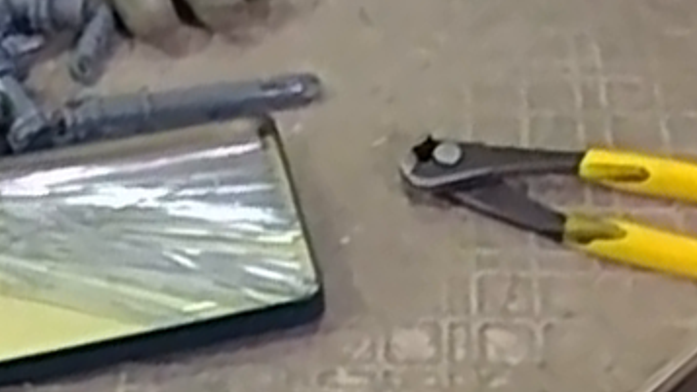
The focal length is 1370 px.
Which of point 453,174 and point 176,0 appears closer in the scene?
point 453,174

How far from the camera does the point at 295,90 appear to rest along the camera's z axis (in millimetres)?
512

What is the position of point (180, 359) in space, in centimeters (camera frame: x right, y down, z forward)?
(-5.3, 5.2, 43.2)

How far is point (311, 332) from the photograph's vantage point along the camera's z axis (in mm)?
439

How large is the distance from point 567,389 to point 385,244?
0.083 m

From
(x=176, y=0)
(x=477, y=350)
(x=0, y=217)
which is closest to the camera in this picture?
(x=477, y=350)

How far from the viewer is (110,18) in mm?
544

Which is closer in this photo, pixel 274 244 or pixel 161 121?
pixel 274 244

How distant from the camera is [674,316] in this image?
0.438 m

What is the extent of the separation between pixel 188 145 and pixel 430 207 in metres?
0.093

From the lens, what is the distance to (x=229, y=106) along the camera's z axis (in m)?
0.507

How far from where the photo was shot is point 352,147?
501mm

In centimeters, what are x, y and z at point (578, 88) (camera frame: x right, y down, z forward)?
(8.7, -4.0, 52.0)

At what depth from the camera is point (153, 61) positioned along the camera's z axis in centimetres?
53.8

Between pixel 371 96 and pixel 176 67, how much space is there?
0.260 feet

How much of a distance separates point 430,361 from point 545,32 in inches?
6.80

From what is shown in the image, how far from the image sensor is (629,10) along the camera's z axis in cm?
55.7

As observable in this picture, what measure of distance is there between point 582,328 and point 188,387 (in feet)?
0.415

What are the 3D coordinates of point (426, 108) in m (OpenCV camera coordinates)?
(0.029, -0.033, 0.513)

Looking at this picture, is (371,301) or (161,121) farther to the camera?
(161,121)

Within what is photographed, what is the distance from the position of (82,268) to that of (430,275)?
11.6cm

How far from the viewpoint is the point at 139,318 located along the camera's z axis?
1.447 ft

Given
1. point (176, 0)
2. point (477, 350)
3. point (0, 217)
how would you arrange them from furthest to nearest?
point (176, 0)
point (0, 217)
point (477, 350)
